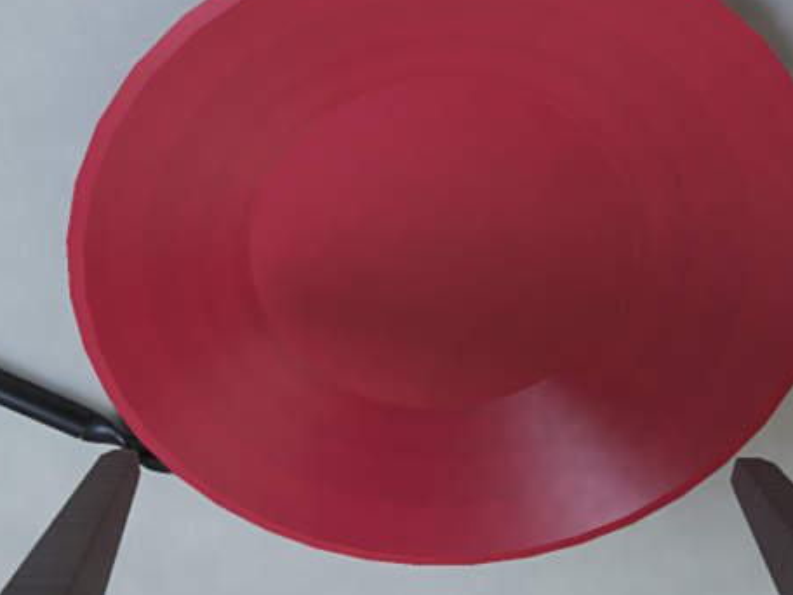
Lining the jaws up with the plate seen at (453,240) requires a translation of 7 mm to the right and 12 mm up.
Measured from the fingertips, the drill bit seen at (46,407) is 105 mm away.
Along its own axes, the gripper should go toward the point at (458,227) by 7 mm to the right and 15 mm up.
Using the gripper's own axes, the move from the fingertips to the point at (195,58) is 39 mm to the left, 55 mm up and 35 mm forward.
